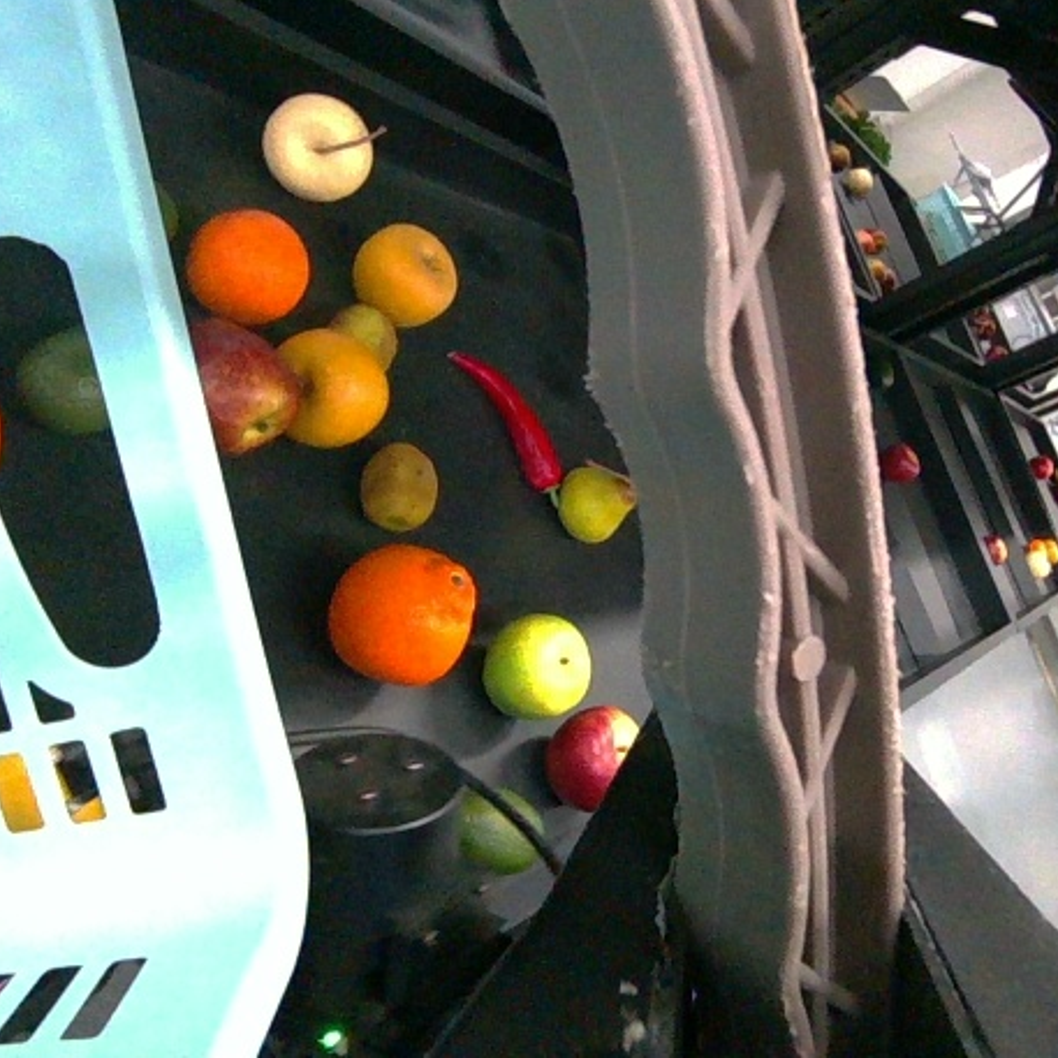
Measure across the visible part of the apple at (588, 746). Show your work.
Actual span ≈ 7.9 cm
Endpoints: (560, 800), (610, 706)
Span in the image = sqrt((610 - 560)^2 + (800 - 706)^2) = 106 px
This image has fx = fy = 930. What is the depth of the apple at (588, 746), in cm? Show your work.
Distance = focal length * actual span / span in the image = 930 * 7.9 / 106 = 69.3 cm
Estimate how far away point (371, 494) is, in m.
0.659
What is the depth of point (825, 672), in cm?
6.5
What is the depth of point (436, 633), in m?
0.584
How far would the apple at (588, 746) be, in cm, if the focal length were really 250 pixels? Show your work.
Distance = focal length * actual span / span in the image = 250 * 7.9 / 106 = 18.6 cm
